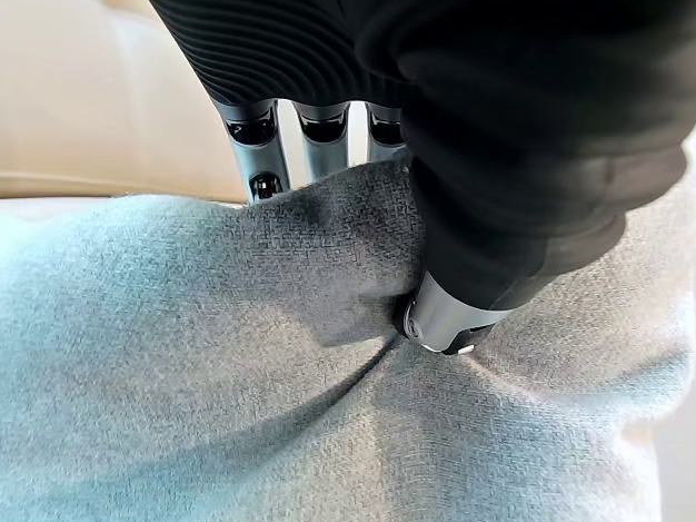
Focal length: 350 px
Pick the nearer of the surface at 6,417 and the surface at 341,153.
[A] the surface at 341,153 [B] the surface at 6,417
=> B
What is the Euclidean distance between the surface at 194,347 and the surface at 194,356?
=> 0.3 cm
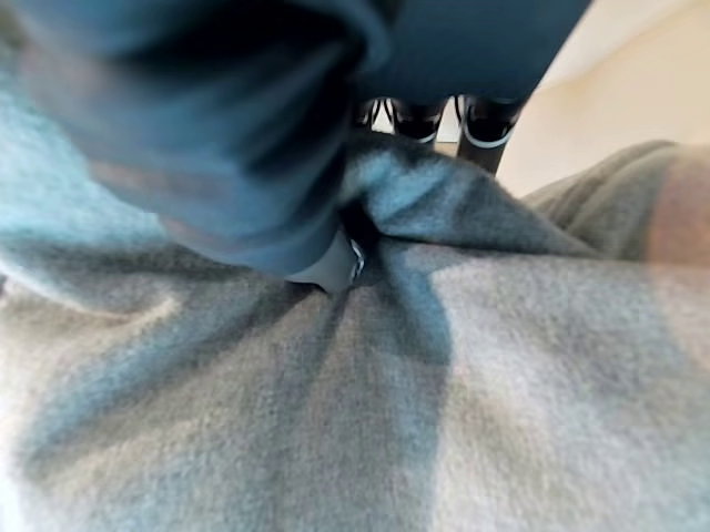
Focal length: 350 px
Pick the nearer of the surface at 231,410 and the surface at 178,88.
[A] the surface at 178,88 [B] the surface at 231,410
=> A
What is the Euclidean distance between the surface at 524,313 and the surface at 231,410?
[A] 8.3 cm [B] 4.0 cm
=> A
